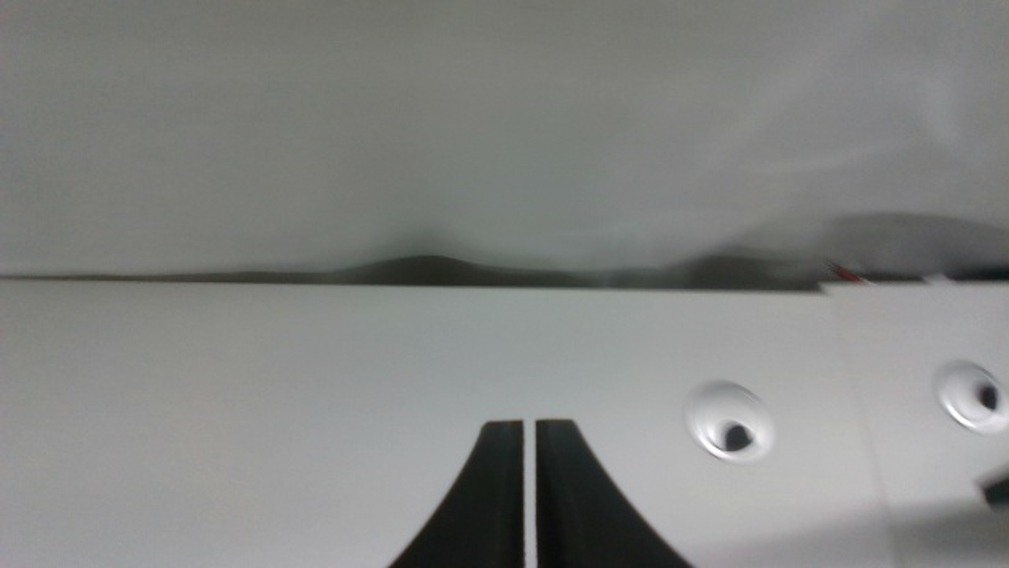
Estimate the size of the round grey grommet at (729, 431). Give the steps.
Physical size ≈ 5.6 cm
Endpoints: (729, 382), (729, 461)
Size in the image = 461 - 382 = 79 px
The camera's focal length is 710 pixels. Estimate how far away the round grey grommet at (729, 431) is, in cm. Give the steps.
Distance = focal length * physical size / size in the image = 710 * 5.6 / 79 = 50.3 cm
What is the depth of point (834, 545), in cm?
47.3
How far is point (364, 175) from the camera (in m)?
0.402
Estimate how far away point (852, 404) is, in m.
0.527
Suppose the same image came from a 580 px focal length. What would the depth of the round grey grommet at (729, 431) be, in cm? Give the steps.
Distance = focal length * physical size / size in the image = 580 * 5.6 / 79 = 41.1 cm
